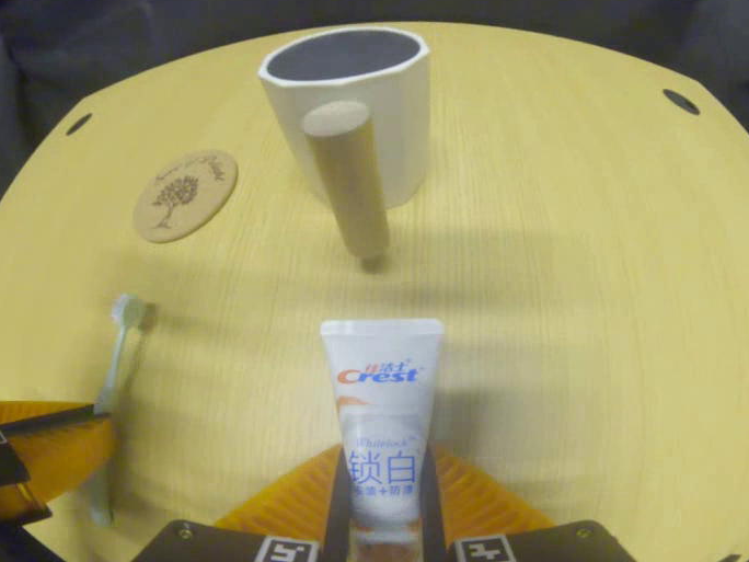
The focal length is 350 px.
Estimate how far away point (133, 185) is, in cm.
22.7
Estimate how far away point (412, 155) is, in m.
0.161
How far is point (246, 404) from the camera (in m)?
0.158
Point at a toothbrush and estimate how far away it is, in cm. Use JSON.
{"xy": [118, 345], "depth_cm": 16.5}
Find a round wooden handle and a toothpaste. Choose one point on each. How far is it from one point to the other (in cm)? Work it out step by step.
Round wooden handle: pixel (348, 181), depth ~ 10.8 cm
Toothpaste: pixel (383, 411), depth ~ 11.5 cm
Offset in the image plane ~ 8.8 cm
Depth offset = 11.5 - 10.8 = 0.7 cm
Distance = sqrt(offset in the image plane**2 + depth offset**2) = sqrt(8.8**2 + 0.7**2) = 8.8 cm
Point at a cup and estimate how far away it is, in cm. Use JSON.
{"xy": [356, 104], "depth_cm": 9.4}
